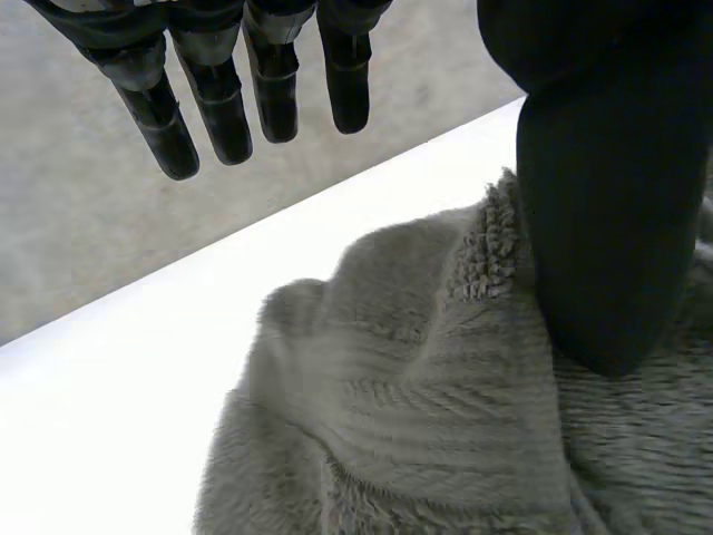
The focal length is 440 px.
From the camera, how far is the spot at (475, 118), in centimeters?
The depth is 72.9 centimeters.
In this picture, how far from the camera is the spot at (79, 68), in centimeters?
Depth: 54.9 centimeters.
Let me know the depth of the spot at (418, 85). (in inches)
I'd estimate 27.0 inches.
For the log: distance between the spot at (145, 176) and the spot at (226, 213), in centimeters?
About 12.1 centimeters apart.
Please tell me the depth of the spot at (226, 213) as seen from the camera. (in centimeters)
That's 66.0 centimeters.
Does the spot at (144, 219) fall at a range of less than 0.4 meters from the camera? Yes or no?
no
